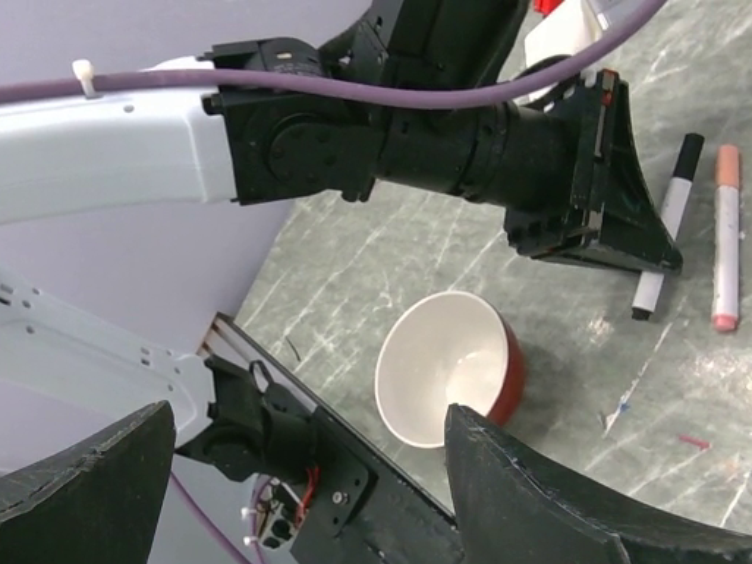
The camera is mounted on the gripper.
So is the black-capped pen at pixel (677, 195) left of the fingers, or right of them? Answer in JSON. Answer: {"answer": "right"}
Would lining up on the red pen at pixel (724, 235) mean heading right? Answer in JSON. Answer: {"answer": true}
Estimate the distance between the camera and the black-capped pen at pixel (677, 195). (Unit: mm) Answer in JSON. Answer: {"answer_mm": 361}
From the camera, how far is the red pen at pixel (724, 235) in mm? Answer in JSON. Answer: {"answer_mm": 347}
